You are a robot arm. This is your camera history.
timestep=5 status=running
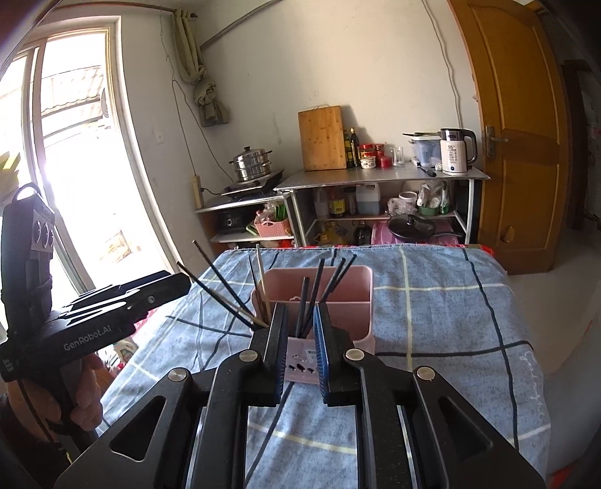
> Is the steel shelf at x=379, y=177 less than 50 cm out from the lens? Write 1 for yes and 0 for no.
0
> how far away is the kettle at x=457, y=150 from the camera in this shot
around 85.2 cm
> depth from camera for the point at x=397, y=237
around 121.8 cm
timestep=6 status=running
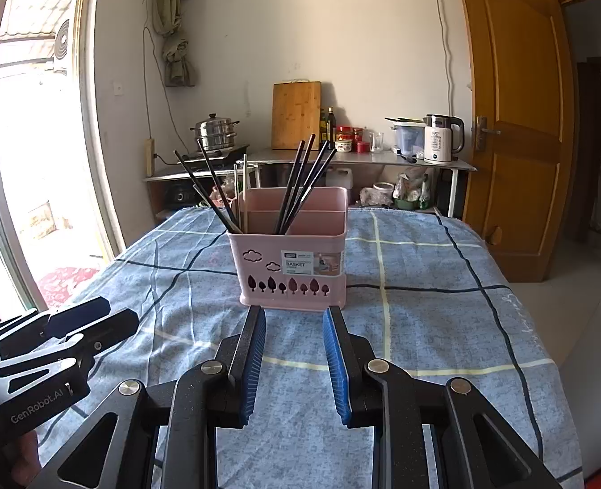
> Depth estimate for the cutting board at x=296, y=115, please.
around 156.4 cm
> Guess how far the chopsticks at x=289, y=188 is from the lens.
around 28.6 cm
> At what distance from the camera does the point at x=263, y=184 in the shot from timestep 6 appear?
around 147.7 cm
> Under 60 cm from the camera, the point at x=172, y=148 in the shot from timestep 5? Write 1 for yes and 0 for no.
0
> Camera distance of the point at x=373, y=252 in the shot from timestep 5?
around 54.2 cm
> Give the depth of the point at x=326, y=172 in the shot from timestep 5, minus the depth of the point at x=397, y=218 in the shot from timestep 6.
81.6 cm
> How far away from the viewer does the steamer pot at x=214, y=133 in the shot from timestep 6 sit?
around 144.5 cm
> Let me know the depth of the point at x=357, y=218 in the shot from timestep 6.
around 61.4 cm
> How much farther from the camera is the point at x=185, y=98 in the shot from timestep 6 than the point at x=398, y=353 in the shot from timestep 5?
137.1 cm
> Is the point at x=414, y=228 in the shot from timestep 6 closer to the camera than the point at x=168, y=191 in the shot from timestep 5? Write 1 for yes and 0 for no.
1
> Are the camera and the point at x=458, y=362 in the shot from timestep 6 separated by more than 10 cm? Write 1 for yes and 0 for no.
1
